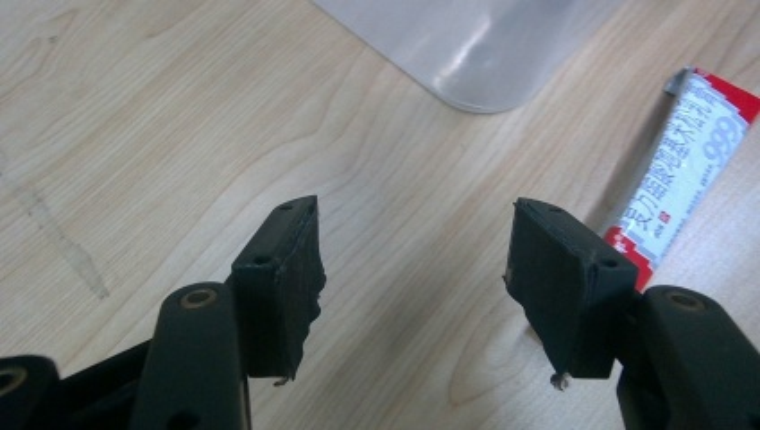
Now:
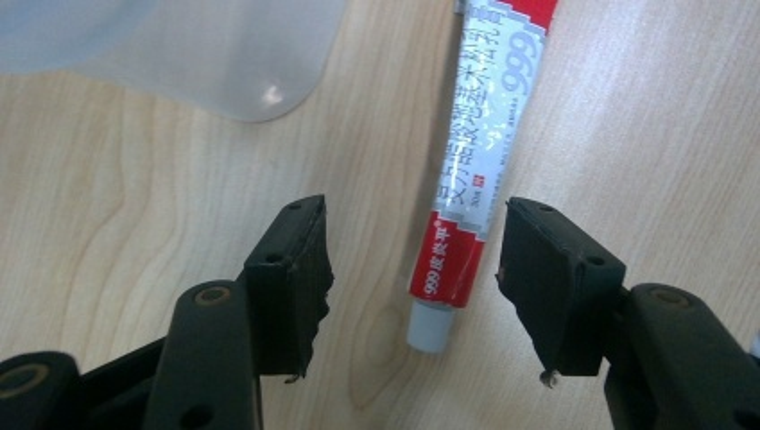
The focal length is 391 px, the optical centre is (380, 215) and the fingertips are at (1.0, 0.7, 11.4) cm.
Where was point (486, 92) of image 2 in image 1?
[689, 150]
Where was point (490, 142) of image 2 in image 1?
[681, 190]
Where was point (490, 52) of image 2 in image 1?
[699, 122]
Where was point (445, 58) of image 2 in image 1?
[646, 120]
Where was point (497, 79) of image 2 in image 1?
[700, 144]
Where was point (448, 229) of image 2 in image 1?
[626, 246]
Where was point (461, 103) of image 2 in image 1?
[665, 149]
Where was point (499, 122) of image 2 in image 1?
[693, 178]
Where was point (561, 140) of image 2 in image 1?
[744, 214]
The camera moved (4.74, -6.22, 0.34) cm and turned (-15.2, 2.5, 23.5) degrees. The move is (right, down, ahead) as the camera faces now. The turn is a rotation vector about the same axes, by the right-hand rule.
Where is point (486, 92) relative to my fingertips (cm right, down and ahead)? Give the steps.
Same point in image 1: (689, 150)
Lens distortion: small
Without the rotation = (689, 150) rotated by (15.2, -2.5, -23.5) degrees = (622, -89)
Shift in y = -89 - 92 = -181 px
Pixels from centre = -89 - 215 = -304 px
Depth = (focal length * move down - pixels from centre * move ahead) / shift = (391 * (-6.22) - (-304) * 0.34) / (-181) = (-2432.02 - (-103.36)) / (-181) = -2328.66 / (-181) = 12.9 cm
Right of the camera = (x - centre x) * depth / focal length = (486 - 380) * 12.9 / 391 = 3.5 cm
Down from the camera = (y - centre y) * depth / focal length = (92 - 215) * 12.9 / 391 = -4.1 cm
From the fingertips = (right, down, depth) - fingertips = (3.5, -4.1, 12.9) - (1.0, 0.7, 11.4) = (2.5, -4.8, 1.5) cm
If I closed now, would that point be between the fingertips? no
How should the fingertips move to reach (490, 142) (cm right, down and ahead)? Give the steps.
Same point in image 1: (681, 190)
Lens distortion: small
Without the rotation = (681, 190) rotated by (15.2, -2.5, -23.5) degrees = (624, -39)
Shift in y = -39 - 142 = -181 px
Pixels from centre = -39 - 215 = -254 px
Depth = (focal length * move down - pixels from centre * move ahead) / shift = (391 * (-6.22) - (-254) * 0.34) / (-181) = (-2432.02 - (-86.36)) / (-181) = -2345.66 / (-181) = 13.0 cm
Right of the camera = (x - centre x) * depth / focal length = (490 - 380) * 13.0 / 391 = 3.7 cm
Down from the camera = (y - centre y) * depth / focal length = (142 - 215) * 13.0 / 391 = -2.4 cm
From the fingertips = (right, down, depth) - fingertips = (3.7, -2.4, 13.0) - (1.0, 0.7, 11.4) = (2.7, -3.1, 1.6) cm
If I closed now, would that point be between the fingertips? no
